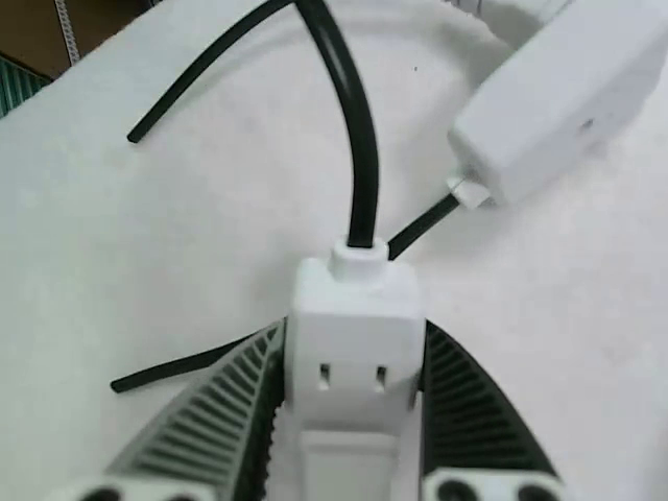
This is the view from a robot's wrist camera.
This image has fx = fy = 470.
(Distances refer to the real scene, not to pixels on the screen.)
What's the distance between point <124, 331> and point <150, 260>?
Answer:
0.026 m
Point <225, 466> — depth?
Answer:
0.081 m
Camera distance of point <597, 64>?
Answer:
0.100 m
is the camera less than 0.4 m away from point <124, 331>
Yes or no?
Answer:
yes
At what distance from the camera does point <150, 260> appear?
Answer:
0.167 m
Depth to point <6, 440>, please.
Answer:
0.175 m
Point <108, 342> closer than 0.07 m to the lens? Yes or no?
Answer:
no
